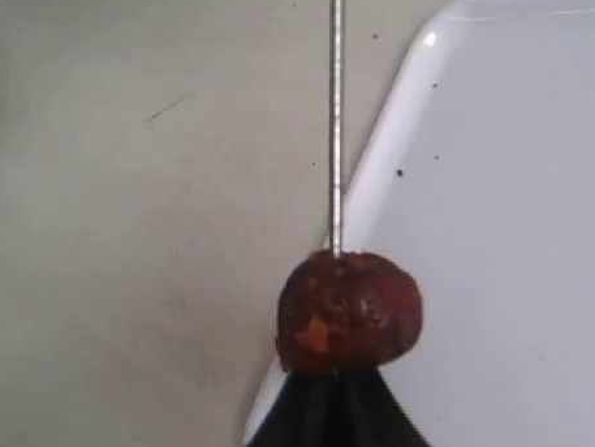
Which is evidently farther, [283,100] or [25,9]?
[25,9]

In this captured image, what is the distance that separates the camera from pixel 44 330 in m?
0.509

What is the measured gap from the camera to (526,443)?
0.223m

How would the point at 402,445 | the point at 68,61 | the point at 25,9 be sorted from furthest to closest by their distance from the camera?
the point at 25,9, the point at 68,61, the point at 402,445

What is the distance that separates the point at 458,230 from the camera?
276 millimetres

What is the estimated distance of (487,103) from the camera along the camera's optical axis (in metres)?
0.291

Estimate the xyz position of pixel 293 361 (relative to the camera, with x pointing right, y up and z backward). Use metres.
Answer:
(-0.001, -0.023, -0.108)

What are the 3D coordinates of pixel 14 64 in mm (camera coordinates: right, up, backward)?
(-359, 202, -846)

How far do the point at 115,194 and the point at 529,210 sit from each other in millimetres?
354

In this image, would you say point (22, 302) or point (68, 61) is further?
point (68, 61)

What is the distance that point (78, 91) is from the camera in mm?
658

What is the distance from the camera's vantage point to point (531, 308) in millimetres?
240

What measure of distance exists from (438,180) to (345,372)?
7.87 inches

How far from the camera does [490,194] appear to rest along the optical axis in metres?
0.272

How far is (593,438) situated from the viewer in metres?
0.209

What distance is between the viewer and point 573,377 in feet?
0.723

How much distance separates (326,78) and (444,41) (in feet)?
0.281

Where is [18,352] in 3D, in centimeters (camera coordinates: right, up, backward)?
(-22.2, -10.3, -52.6)

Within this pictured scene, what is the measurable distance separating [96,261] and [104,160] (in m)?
0.102

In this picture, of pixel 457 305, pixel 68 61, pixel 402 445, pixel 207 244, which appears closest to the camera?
pixel 402 445

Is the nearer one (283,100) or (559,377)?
(559,377)

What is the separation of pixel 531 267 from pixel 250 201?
191mm

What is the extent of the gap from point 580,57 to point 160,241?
0.287m
